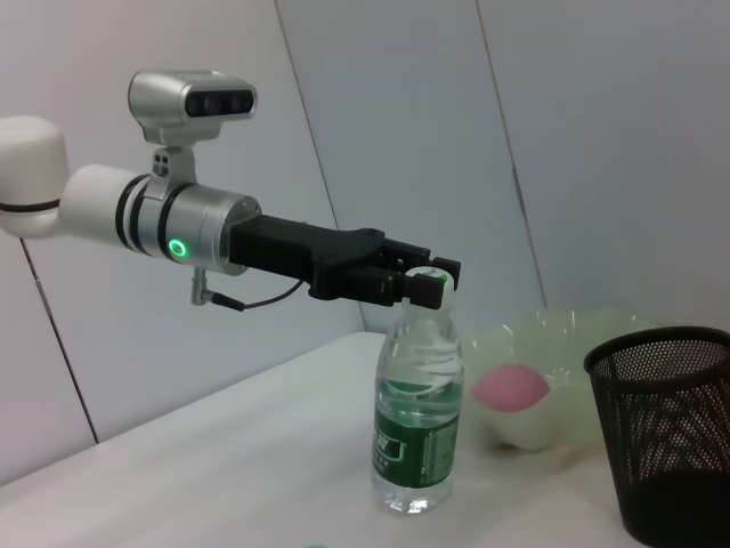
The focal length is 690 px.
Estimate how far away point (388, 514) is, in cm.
50.6
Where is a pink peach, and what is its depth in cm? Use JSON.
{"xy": [512, 389], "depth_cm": 53.2}
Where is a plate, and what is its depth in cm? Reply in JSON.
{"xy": [582, 336], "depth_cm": 65.0}
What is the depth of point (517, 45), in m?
0.631
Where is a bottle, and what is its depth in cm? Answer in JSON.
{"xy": [416, 424], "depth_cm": 45.9}
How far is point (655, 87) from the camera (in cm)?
53.3
